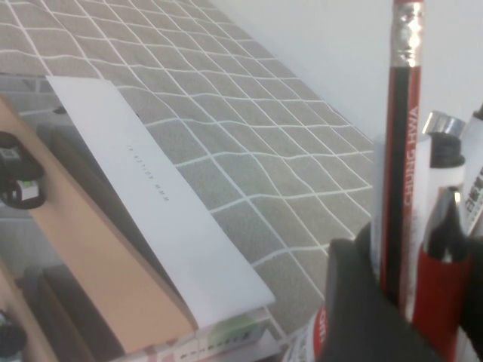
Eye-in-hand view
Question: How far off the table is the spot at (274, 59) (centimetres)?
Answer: 0.0

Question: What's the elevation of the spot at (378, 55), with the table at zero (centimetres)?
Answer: 7.3

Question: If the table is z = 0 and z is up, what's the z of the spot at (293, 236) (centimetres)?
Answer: 0.0

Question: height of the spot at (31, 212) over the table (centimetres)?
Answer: 1.6

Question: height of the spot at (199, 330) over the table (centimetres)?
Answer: 1.6

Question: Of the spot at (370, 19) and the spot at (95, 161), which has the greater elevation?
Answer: spot at (370, 19)

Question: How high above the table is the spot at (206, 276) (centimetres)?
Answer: 1.8

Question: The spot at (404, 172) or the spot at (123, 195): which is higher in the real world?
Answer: spot at (404, 172)

